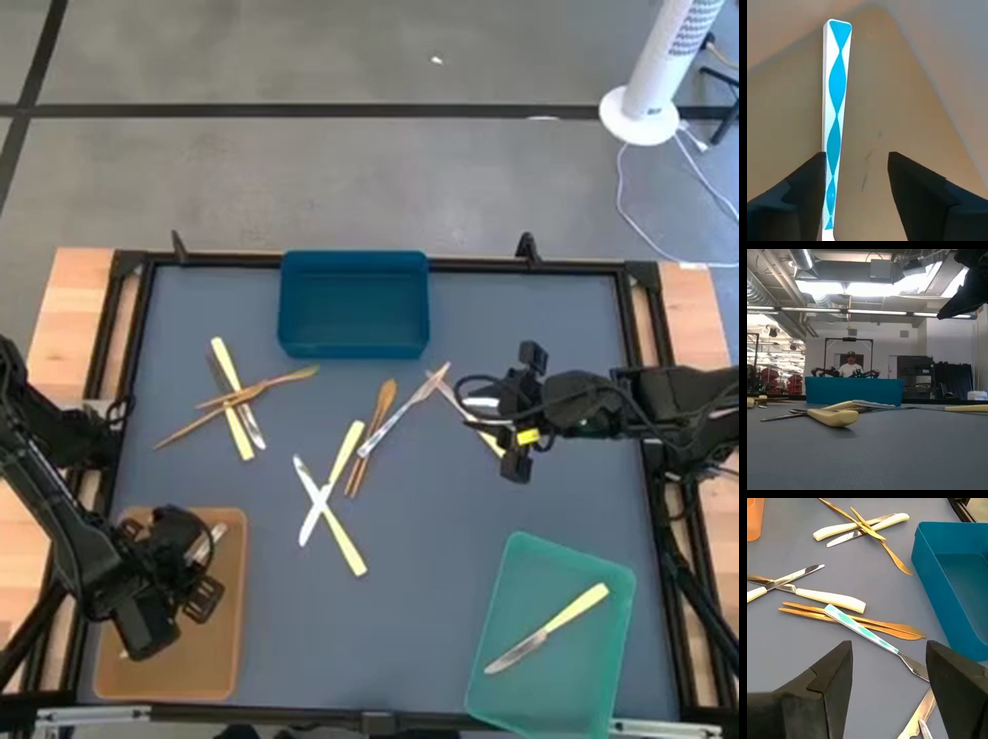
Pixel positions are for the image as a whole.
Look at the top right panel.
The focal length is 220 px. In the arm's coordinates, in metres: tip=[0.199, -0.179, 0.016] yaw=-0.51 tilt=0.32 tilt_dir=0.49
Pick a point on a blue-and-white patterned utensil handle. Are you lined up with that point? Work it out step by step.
Blue-and-white patterned utensil handle: at (835, 106)
Spot straight below the gripper: (842, 147)
Offset right in the picture: about -0.006 m
Offset up in the picture: about 0.027 m
Picture right, in the arm's axes = (cos(yaw), sin(yaw)) = (cos(-0.51), sin(-0.51)) = (0.873, -0.488)
Picture up, in the arm's axes = (-sin(yaw), cos(yaw)) = (0.488, 0.873)
Move = offset right * picture right + offset up * picture up = -0.006 * (0.873, -0.488) + 0.027 * (0.488, 0.873) = (0.008, 0.026) m
Goal = tip + move = (0.199, -0.179) + (0.008, 0.026) = (0.207, -0.153) m
Length of the move = sqrt(0.008^2 + 0.026^2) = 0.027 m
Lined up (within 0.02 m)? 0.027 >= 0.02, so no
